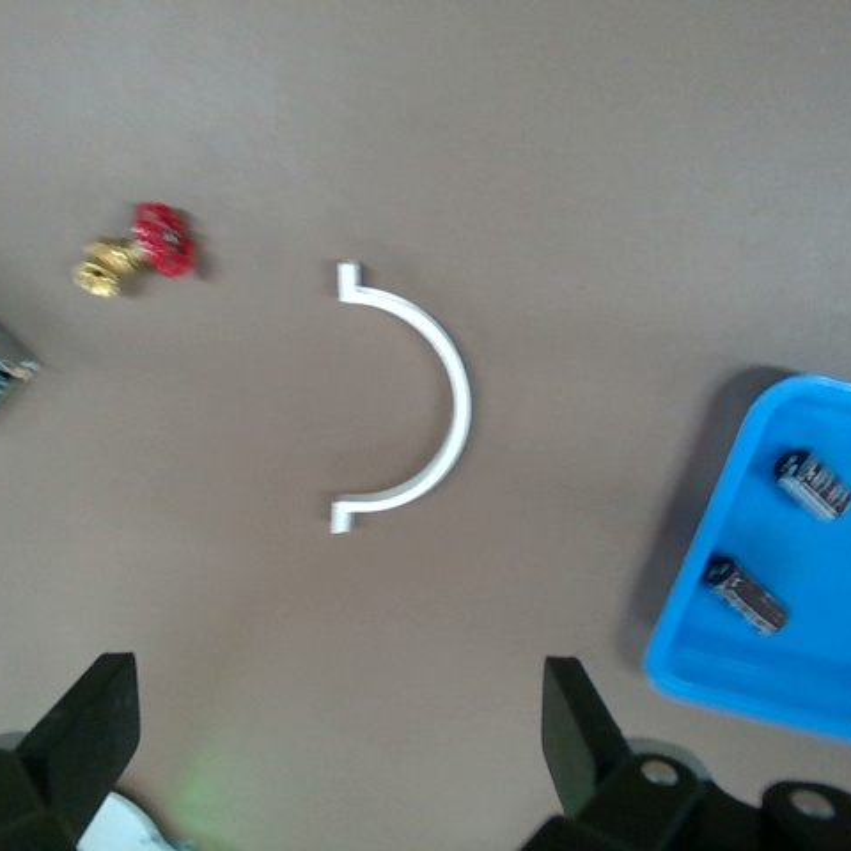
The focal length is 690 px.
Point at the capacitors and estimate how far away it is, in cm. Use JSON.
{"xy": [743, 596], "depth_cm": 50.2}
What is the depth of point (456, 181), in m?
0.457
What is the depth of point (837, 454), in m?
0.490
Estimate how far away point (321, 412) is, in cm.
51.4
